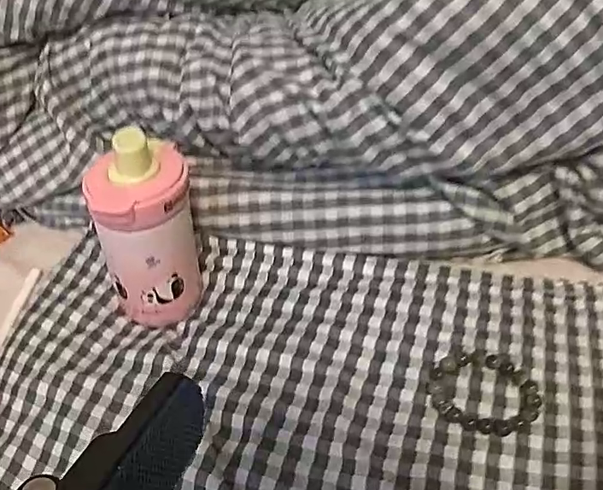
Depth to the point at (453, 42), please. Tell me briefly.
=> About 35.4 centimetres.
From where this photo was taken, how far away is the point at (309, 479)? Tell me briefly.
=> Close to 31.3 centimetres.
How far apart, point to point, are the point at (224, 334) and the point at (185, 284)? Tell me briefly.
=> My estimate is 5.3 centimetres.
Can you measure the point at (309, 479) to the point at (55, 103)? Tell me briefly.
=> Somewhere around 42.5 centimetres.
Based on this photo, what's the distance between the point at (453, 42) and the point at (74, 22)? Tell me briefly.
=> The distance is about 36.7 centimetres.
